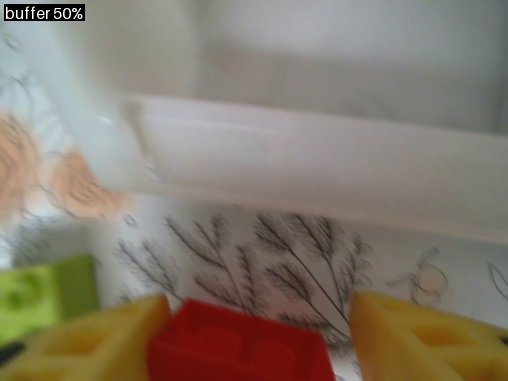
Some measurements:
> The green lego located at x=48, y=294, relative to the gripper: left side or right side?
left
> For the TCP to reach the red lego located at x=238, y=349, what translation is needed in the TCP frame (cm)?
0.6cm to the left; 0.1cm down; 1.4cm back
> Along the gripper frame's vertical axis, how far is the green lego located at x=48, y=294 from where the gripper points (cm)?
0.6cm up
